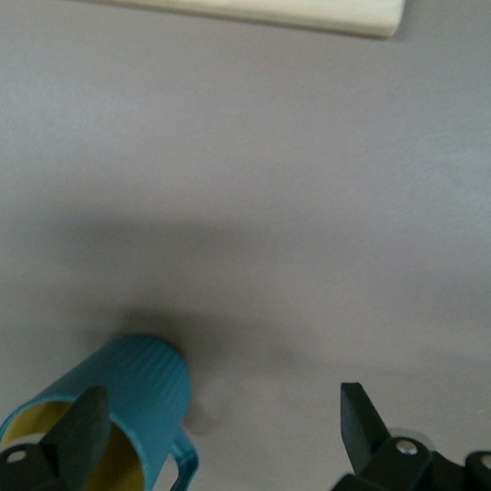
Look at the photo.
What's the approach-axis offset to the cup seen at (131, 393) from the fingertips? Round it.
4cm.
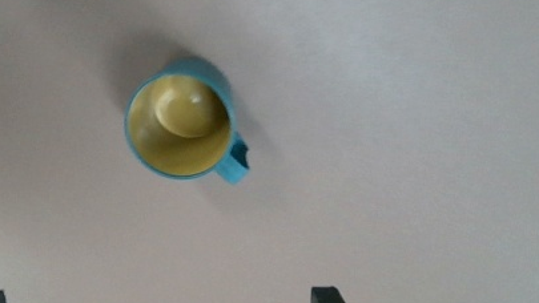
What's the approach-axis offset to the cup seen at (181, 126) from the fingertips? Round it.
30cm.
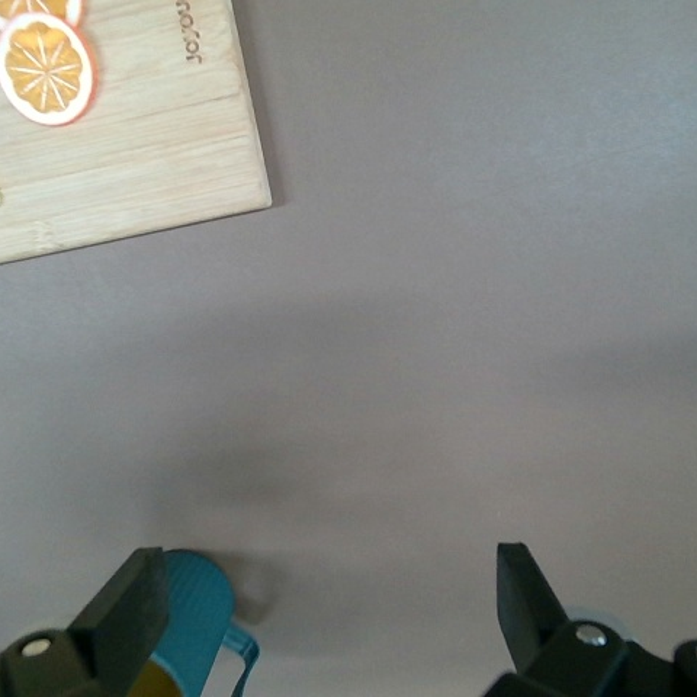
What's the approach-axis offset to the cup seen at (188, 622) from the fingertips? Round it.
16cm.
